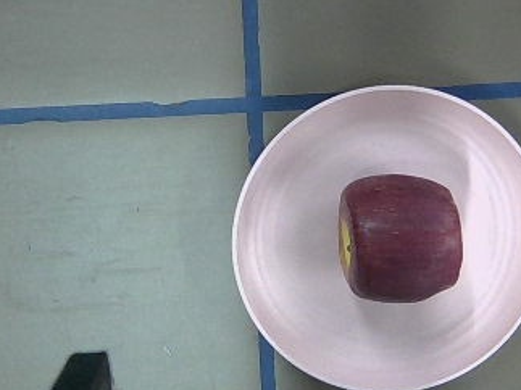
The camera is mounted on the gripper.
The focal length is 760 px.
Q: Would you say the apple is left or right of the gripper? Reply in plain English.
A: The apple? right.
Q: How much space is there between your fingertips and the plate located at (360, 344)? Reply in plain English.
A: The fingertips are 34.8 cm from the plate.
Q: What distance is the apple from the camera at? Reply in plain English.
A: Around 41.2 cm.
